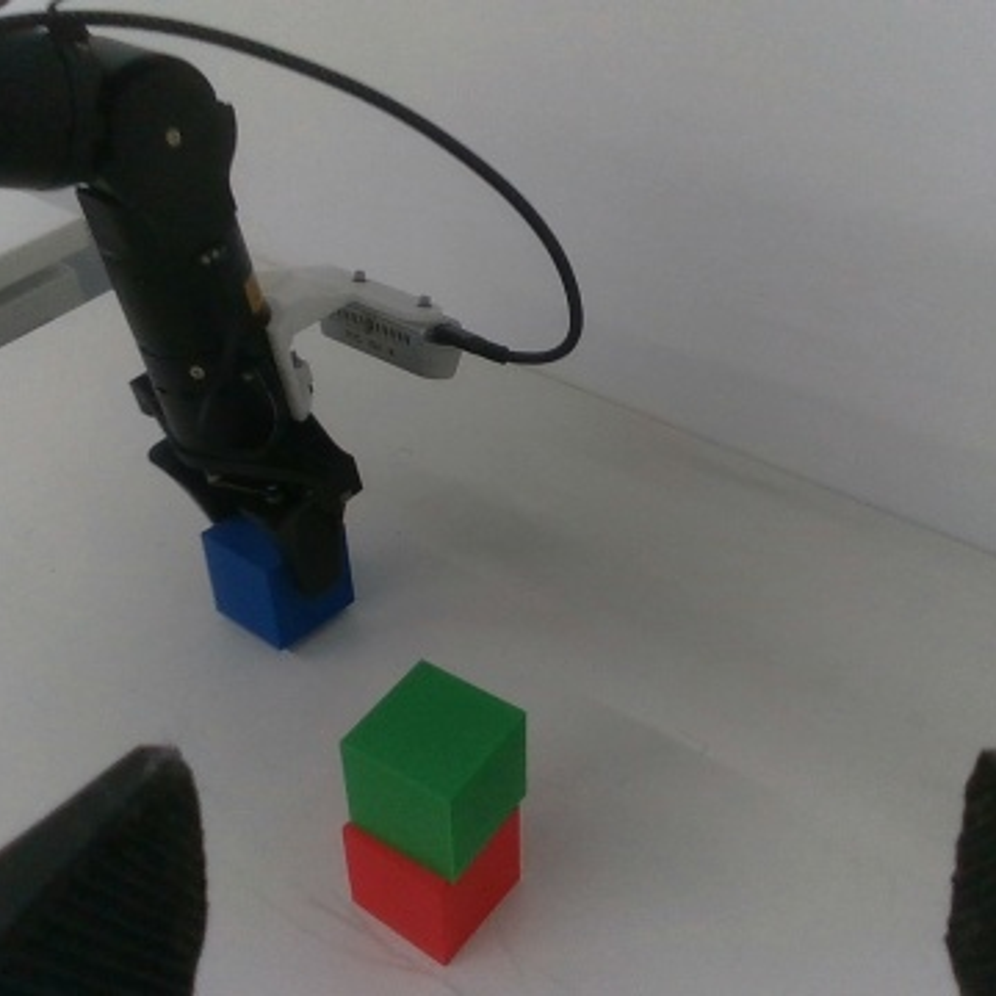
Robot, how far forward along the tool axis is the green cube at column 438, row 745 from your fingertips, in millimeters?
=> 290
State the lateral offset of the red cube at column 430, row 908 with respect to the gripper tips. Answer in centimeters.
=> 4.3 to the left
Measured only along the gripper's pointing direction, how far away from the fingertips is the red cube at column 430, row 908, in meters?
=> 0.297
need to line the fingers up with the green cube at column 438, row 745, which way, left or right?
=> left
